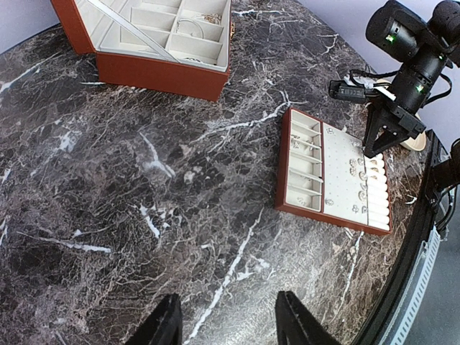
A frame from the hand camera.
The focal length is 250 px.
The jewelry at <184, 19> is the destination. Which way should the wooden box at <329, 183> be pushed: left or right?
Left

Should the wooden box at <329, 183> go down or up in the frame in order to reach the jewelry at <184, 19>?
Up

